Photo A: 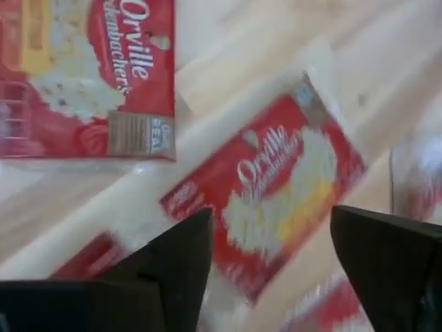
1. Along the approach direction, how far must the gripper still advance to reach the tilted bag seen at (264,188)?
11.1 cm
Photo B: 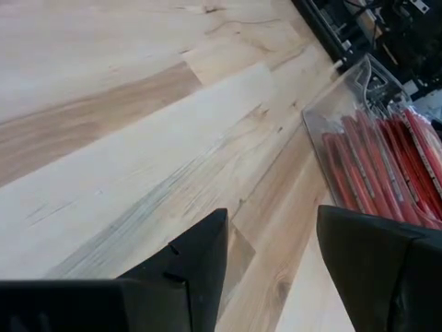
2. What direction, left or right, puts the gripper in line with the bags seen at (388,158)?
right
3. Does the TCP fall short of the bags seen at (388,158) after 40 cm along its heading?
nope
